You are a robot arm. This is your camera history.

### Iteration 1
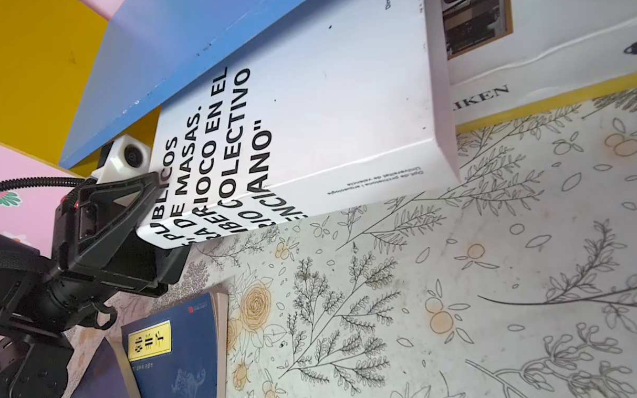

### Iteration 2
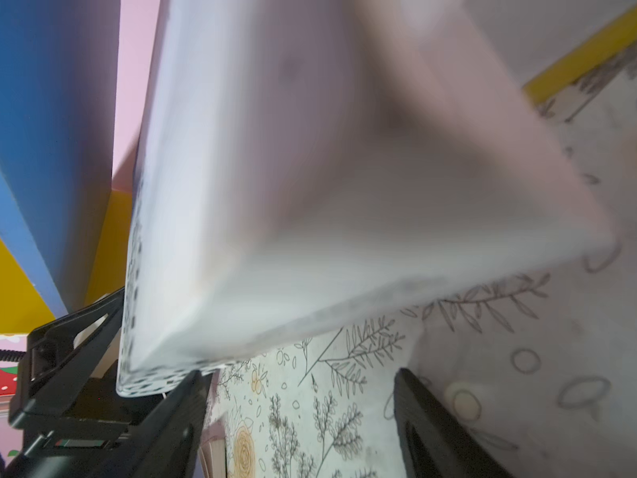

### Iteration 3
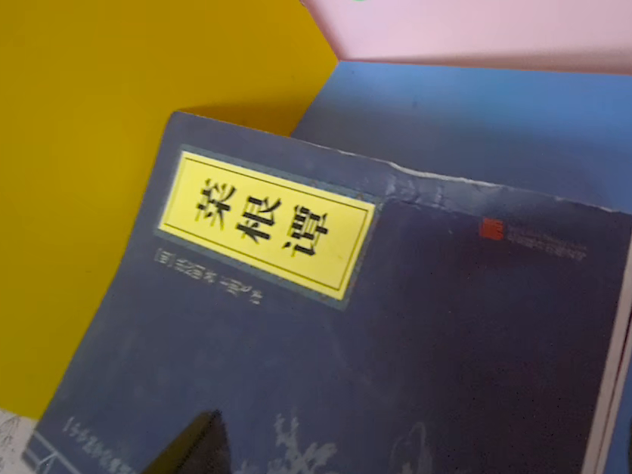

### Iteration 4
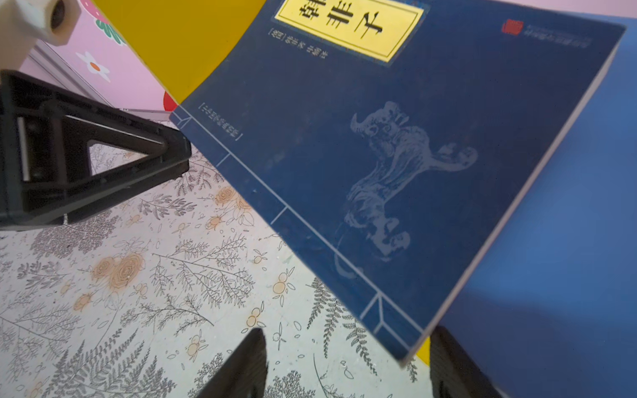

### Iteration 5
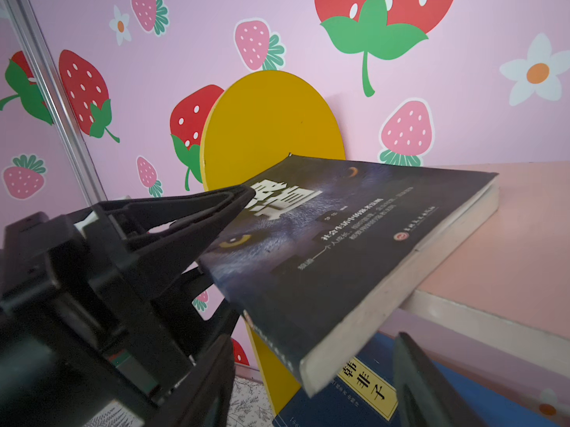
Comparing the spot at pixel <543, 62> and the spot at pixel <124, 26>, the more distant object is the spot at pixel <124, 26>.
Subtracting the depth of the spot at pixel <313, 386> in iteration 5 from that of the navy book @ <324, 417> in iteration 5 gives 8.9 inches.
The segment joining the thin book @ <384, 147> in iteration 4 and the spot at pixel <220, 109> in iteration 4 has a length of 4.1 inches.
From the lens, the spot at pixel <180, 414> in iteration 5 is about 2.6 inches away.
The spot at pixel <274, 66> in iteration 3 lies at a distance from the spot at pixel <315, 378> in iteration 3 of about 6.1 inches.
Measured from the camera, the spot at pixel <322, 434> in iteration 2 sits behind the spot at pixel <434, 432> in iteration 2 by 2.7 inches.
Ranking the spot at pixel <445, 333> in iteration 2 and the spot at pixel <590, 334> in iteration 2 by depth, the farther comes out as the spot at pixel <445, 333> in iteration 2.
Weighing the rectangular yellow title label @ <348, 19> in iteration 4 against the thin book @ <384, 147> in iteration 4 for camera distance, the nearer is the thin book.
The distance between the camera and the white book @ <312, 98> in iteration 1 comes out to 7.3 inches.
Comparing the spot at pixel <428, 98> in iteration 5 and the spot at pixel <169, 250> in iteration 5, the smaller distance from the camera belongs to the spot at pixel <169, 250> in iteration 5.
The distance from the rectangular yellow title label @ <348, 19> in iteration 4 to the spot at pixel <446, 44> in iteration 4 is 2.2 inches.
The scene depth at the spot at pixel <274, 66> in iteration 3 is 10.1 inches.
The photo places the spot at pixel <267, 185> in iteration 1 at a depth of 7.2 inches.
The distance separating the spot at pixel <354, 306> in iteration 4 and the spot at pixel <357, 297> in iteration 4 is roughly 0.1 inches.
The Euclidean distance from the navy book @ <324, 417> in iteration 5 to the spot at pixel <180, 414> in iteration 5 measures 12.2 inches.
